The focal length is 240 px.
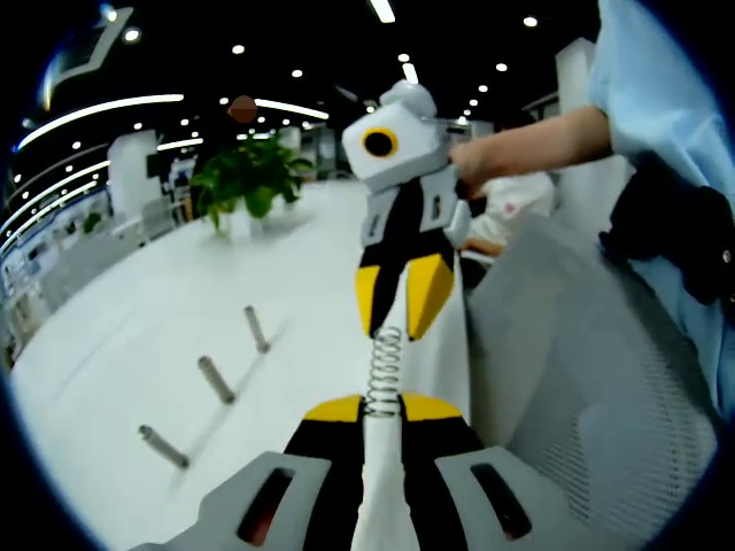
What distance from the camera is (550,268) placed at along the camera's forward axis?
20.0 cm

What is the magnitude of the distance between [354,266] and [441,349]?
0.784 ft

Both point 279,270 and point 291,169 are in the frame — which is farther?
point 291,169

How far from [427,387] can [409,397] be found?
0.129 m

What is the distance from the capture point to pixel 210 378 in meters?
0.171

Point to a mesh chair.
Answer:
(574, 380)

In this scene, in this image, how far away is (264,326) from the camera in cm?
29.3

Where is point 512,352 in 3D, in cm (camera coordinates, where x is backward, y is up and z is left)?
(-20.4, -7.0, -13.6)

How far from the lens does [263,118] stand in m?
4.349

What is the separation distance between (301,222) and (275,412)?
2.118ft

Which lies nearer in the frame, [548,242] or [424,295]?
[424,295]

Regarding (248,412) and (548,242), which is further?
(548,242)

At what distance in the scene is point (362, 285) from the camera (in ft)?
0.538

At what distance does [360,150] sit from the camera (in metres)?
0.169

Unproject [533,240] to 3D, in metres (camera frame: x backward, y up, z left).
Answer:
(-0.237, 0.048, -0.185)

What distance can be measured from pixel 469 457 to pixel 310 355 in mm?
223

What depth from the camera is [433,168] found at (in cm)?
17.0

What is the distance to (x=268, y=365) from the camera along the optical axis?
0.770 ft
